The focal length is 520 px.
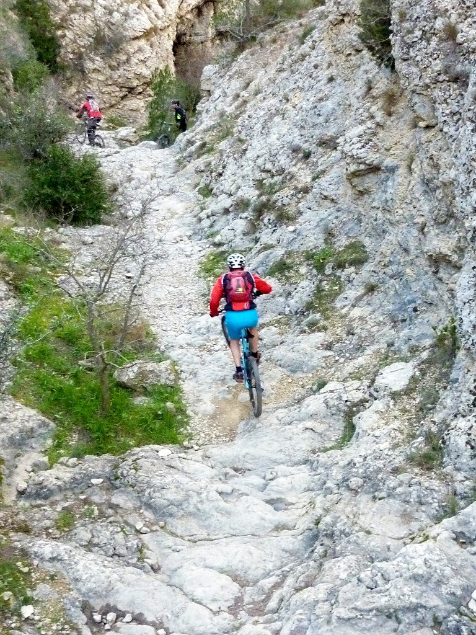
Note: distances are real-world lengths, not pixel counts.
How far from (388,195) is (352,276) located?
121 centimetres

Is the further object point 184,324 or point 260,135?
point 260,135

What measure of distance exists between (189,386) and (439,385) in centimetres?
313

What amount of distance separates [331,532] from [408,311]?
2.99 m

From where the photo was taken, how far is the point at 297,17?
14.6 m

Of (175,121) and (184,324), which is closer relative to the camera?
(184,324)

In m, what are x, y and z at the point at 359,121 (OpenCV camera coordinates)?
(1.98, -3.19, 8.50)

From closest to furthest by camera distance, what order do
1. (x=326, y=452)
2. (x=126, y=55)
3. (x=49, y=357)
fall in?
(x=326, y=452)
(x=49, y=357)
(x=126, y=55)

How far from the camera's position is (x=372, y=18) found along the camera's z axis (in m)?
8.67

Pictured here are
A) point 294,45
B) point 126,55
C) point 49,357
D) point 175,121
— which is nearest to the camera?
point 49,357

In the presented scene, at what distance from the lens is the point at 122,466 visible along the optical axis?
5102 millimetres

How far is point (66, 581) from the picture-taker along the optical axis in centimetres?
381

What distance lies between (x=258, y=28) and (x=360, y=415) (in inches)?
549

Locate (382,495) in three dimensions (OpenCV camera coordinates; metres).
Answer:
(1.15, 1.42, 4.14)

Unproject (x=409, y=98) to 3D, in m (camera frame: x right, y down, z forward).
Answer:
(2.31, -2.95, 7.00)

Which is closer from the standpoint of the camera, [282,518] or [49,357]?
[282,518]

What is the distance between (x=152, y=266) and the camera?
31.7ft

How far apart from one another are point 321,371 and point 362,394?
2.93 feet

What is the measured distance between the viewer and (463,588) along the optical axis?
320 cm

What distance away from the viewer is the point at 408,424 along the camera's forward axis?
4.74 metres

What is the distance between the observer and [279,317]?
300 inches

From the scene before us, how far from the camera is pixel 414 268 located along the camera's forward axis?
636 centimetres

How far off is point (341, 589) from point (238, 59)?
51.7 feet
